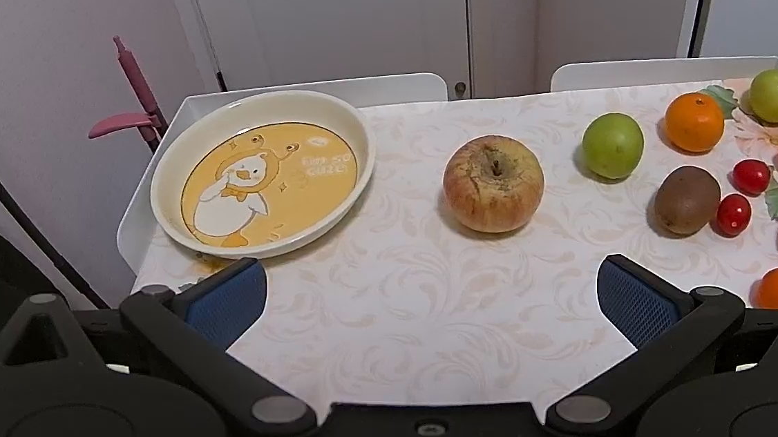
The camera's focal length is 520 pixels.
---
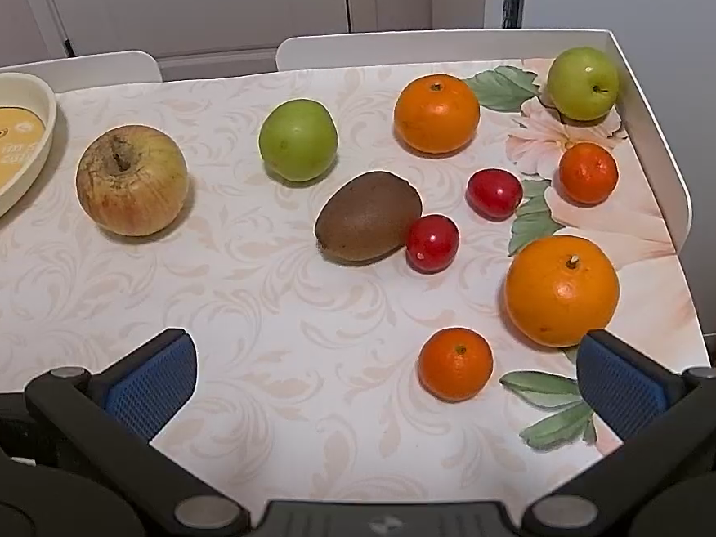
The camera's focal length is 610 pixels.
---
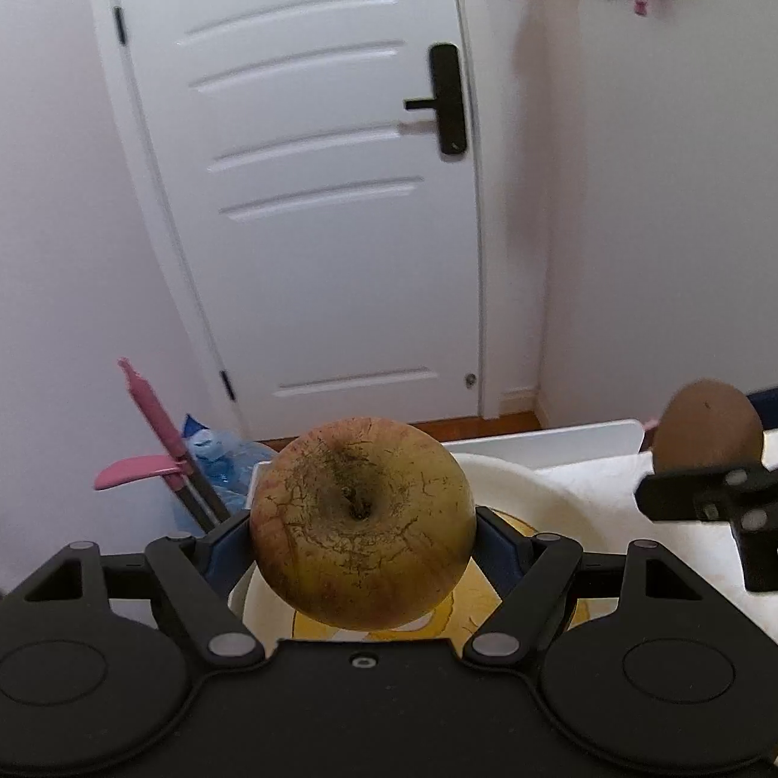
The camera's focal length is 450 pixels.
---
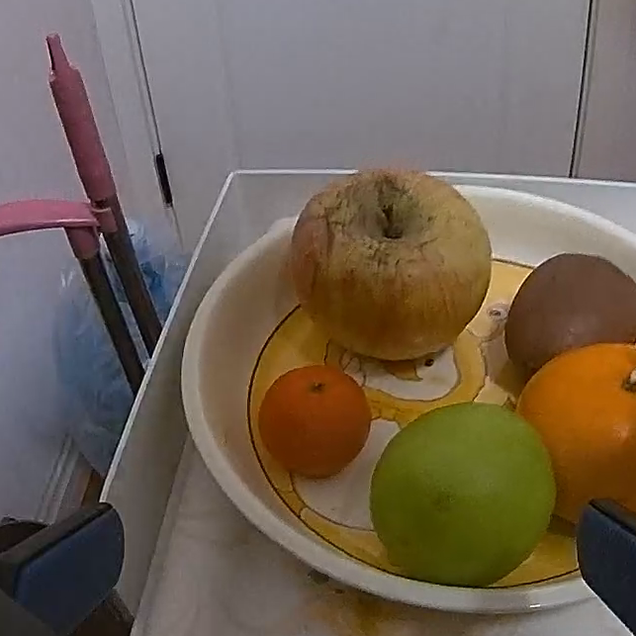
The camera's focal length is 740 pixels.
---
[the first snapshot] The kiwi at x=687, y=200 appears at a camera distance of 14 inches.
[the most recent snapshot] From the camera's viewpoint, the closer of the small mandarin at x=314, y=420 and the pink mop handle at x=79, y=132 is the small mandarin.
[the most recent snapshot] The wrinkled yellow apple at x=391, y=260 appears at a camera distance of 10 inches.
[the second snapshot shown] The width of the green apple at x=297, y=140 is 2 inches.
